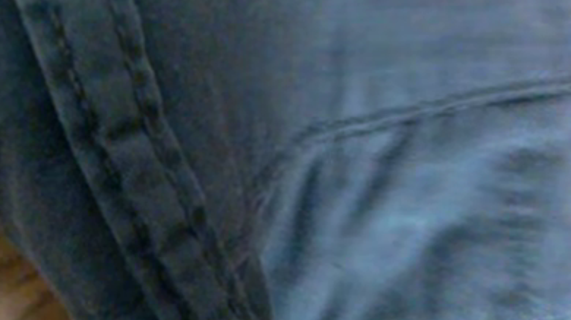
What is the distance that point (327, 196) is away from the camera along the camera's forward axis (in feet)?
0.467

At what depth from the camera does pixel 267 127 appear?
141mm

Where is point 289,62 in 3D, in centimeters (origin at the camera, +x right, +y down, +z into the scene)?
(0.1, -2.9, 14.7)

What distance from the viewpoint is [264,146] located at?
0.139m

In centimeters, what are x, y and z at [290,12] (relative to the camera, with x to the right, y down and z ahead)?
(0.1, -4.5, 14.8)

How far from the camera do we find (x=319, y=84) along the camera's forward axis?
0.496ft

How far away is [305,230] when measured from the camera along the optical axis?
0.447 ft

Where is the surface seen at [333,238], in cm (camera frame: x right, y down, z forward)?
(1.3, 2.3, 13.9)

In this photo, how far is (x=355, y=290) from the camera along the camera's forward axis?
5.37 inches

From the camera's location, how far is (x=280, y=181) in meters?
0.139

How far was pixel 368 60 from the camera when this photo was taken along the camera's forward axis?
0.161 m

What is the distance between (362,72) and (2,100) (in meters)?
0.111

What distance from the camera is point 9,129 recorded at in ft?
0.262
